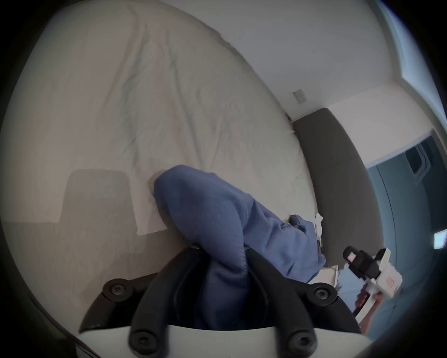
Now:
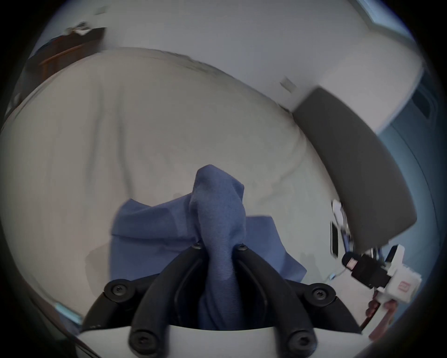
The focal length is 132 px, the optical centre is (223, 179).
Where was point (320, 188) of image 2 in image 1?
[310, 197]
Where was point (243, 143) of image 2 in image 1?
[273, 135]
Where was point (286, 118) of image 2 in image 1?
[289, 126]
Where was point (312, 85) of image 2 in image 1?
[320, 105]
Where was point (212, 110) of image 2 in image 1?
[250, 93]
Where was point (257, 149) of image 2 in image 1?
[280, 145]
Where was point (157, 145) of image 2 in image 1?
[217, 100]
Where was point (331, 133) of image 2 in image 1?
[325, 153]
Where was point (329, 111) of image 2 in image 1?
[328, 133]
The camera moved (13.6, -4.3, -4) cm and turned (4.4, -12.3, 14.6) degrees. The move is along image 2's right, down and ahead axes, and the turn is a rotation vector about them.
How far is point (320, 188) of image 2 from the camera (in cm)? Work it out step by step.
Same point in image 1: (310, 197)
Lens distortion: too large to triangulate
Depth ≈ 55.6 cm
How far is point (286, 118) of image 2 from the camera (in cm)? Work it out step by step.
Same point in image 1: (289, 126)
Lens distortion: too large to triangulate
Depth ≈ 97.5 cm
